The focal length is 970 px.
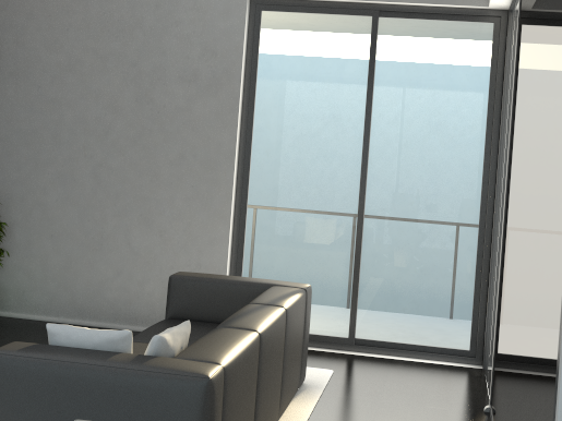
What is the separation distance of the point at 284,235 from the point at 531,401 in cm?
418

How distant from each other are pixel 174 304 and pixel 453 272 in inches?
90.6

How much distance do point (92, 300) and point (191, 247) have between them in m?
0.93

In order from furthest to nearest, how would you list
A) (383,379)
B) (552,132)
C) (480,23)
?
(480,23) → (383,379) → (552,132)

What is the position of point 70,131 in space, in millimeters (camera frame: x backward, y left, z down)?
(-7772, 1696, -638)

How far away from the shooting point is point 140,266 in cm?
773

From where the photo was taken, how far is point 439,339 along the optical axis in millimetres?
7484

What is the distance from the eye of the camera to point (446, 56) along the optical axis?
24.1 ft

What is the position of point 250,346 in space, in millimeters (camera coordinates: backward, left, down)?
(-4429, 138, 611)

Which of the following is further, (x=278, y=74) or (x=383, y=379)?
(x=278, y=74)

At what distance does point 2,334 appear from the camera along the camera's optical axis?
7.26m

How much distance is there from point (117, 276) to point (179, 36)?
197cm

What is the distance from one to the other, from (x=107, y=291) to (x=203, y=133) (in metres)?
1.48

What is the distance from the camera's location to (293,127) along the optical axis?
24.8ft

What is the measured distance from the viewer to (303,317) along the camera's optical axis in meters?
6.08

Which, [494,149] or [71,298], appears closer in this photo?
[494,149]

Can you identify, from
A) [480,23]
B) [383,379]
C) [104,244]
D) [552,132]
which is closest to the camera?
[552,132]

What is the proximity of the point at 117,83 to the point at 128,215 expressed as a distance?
1.06 meters

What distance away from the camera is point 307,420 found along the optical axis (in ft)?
18.3

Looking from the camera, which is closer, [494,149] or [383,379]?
[383,379]

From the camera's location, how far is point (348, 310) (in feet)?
24.8

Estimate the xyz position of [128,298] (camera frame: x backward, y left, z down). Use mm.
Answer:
(-7762, 1214, 693)

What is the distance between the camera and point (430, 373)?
702 centimetres
